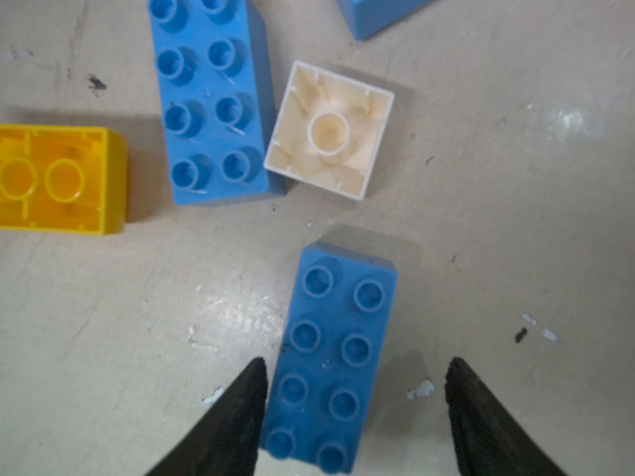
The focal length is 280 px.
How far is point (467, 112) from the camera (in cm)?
10.6
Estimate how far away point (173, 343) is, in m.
0.111
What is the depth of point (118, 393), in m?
0.112
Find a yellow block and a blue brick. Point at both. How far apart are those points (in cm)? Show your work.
Yellow block: pixel (41, 177), depth ≈ 9.3 cm
Blue brick: pixel (341, 301), depth ≈ 8.6 cm
Gap across the image ≈ 10.5 cm
Depth gap = 9.3 − 8.6 = 0.7 cm
Distance = √(gap across the image² + depth gap²) = √(10.5² + 0.7²) = 10.5 cm
